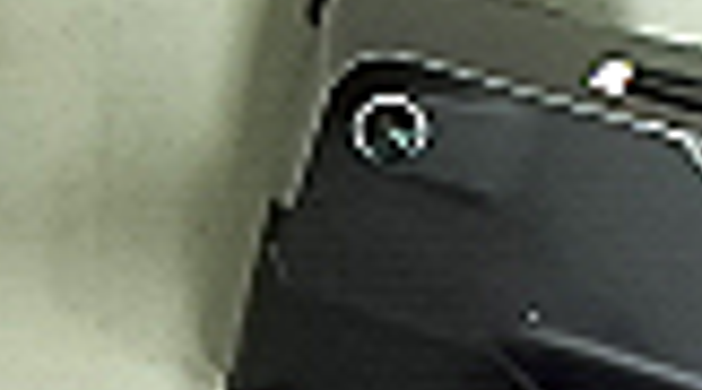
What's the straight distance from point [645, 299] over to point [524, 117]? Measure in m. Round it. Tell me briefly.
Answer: It's about 0.17 metres.
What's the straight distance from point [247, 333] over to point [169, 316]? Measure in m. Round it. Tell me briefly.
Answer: It's about 0.32 metres.
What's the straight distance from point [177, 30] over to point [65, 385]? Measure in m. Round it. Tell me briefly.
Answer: It's about 0.57 metres.
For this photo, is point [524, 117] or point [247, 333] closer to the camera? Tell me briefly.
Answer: Should be point [524, 117].
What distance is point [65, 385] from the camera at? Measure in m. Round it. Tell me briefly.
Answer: 1.13 metres or so.
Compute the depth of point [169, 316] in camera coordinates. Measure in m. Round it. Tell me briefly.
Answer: I'd say 1.04 metres.
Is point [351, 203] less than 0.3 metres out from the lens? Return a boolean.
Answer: false
